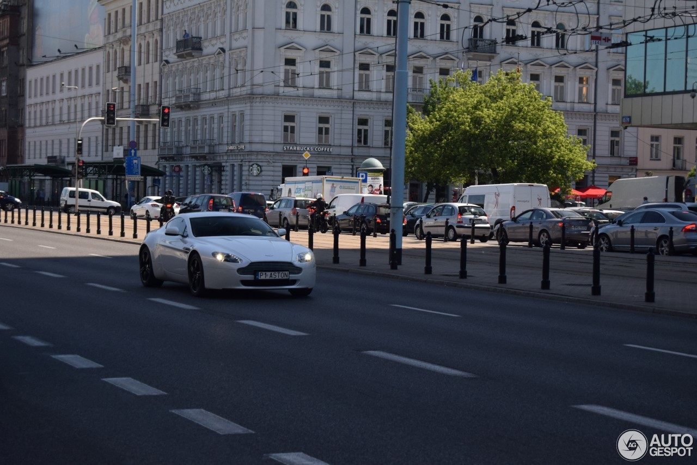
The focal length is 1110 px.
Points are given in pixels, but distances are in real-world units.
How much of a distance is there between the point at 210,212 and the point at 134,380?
970 cm

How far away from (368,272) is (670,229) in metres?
13.9

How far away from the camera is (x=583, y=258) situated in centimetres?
3077

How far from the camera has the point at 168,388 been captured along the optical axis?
8.61 metres

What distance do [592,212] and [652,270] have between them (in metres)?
27.5

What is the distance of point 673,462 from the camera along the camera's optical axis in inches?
254

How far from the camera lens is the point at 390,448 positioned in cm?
661

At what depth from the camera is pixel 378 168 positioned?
6366cm

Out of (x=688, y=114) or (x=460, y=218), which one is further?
(x=688, y=114)

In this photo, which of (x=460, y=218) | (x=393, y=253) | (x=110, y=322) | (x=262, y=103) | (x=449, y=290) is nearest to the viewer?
(x=110, y=322)

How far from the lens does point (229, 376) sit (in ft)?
30.1

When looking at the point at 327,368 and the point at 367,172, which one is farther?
the point at 367,172

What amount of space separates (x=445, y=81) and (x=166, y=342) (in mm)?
66723

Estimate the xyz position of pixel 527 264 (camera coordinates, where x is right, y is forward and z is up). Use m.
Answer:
(4.48, 27.84, -0.79)

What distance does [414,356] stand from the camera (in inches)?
420

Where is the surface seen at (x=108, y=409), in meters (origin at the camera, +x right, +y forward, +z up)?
(-1.68, 7.75, -1.23)

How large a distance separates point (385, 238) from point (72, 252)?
1727 centimetres

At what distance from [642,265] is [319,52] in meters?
50.7

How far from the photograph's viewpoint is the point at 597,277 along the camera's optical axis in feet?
60.6

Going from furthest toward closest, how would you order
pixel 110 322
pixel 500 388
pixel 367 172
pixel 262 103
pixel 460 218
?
pixel 262 103 > pixel 367 172 > pixel 460 218 > pixel 110 322 > pixel 500 388

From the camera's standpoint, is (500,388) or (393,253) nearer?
(500,388)

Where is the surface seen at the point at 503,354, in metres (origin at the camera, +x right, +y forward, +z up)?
(1.54, 11.02, -1.21)

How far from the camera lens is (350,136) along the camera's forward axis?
77.4 m
